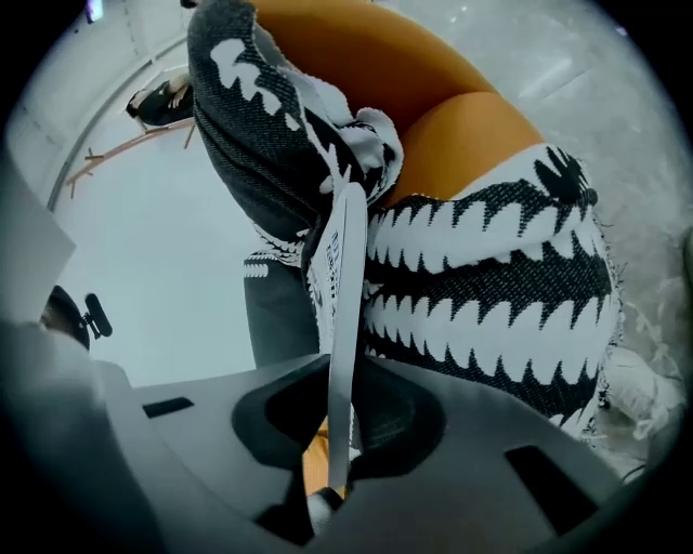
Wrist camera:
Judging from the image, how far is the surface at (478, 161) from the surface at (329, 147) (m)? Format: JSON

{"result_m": 0.093}

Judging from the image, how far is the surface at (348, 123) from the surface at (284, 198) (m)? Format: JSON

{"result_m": 0.093}

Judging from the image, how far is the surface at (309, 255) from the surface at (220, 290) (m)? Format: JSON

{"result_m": 0.528}

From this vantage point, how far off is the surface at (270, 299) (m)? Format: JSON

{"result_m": 0.531}

